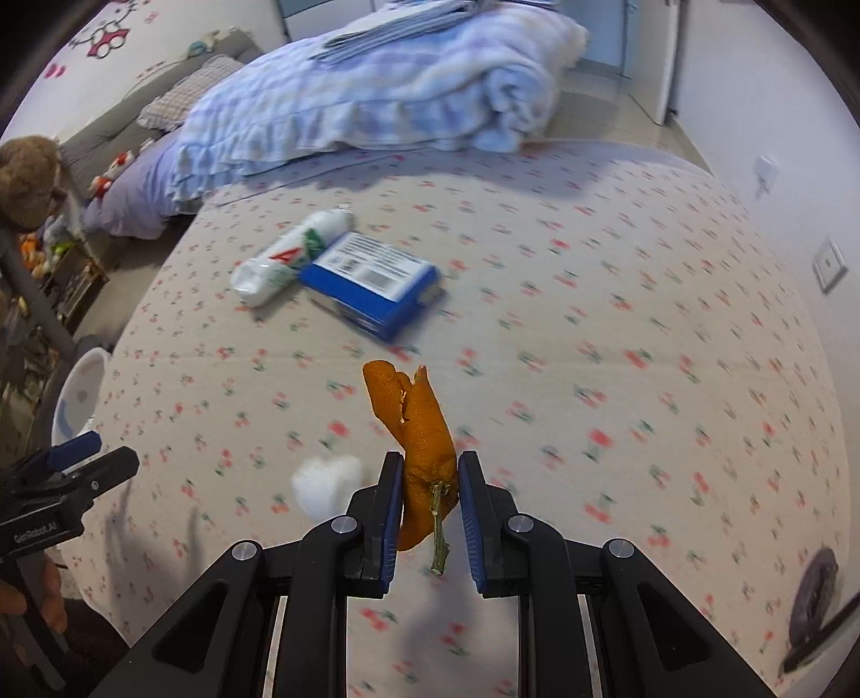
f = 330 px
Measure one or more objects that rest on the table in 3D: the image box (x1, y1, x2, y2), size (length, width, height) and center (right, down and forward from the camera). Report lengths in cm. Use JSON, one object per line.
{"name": "blue box", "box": [299, 232, 442, 343], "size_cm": [9.1, 6.2, 2.3], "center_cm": [-4.3, -4.4, 22.7]}

